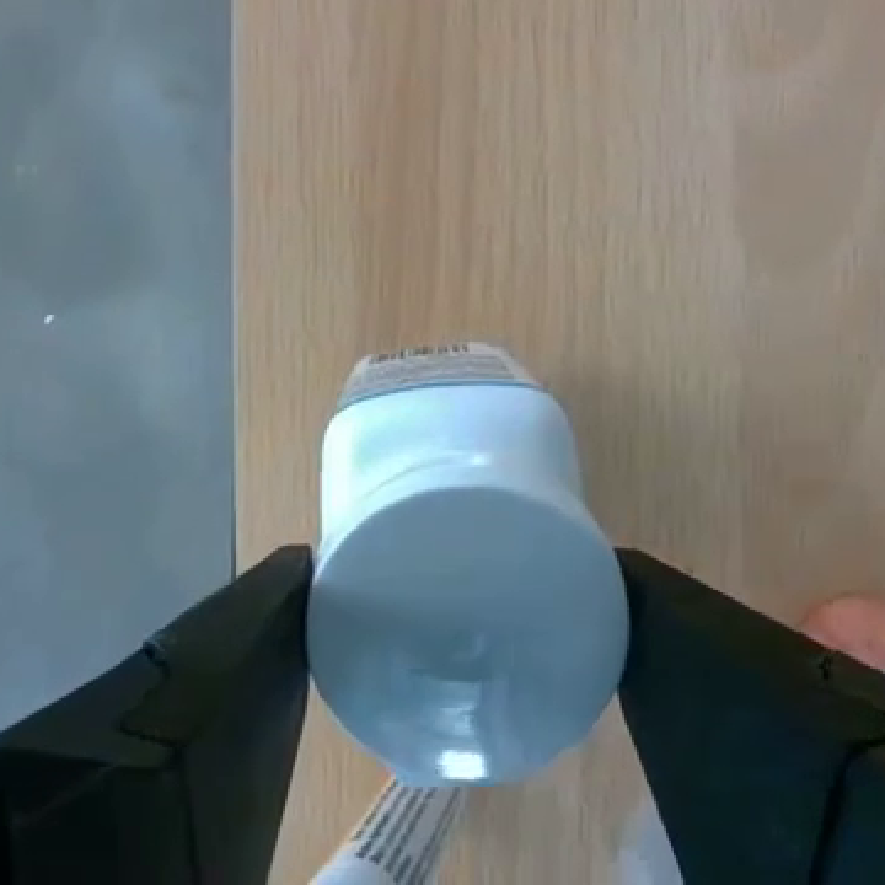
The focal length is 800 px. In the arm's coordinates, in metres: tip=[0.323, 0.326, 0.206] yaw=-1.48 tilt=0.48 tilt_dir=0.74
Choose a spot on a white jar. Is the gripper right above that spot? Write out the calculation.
White jar: at (470, 618)
Going straight down, the gripper lands at: (475, 588)
Offset right in the image ≈ 0.004 m
Offset up in the image ≈ -0.001 m
Image right, in the arm's axes = (cos(yaw), sin(yaw)) = (cos(-1.48), sin(-1.48)) = (0.091, -0.996)
Image up, in the arm's axes = (-sin(yaw), cos(yaw)) = (0.996, 0.091)
Move = offset right × image right + offset up × image up = 0.004 × (0.091, -0.996) + (-0.001) × (0.996, 0.091) = (-0.001, -0.004) m
Target = tip + move = (0.323, 0.326) + (-0.001, -0.004) = (0.322, 0.322) m
Length of the move = √((-0.001)² + (-0.004)²) = 0.004 m
Lined up (within 0.02 m)? 0.004 < 0.02, so yes
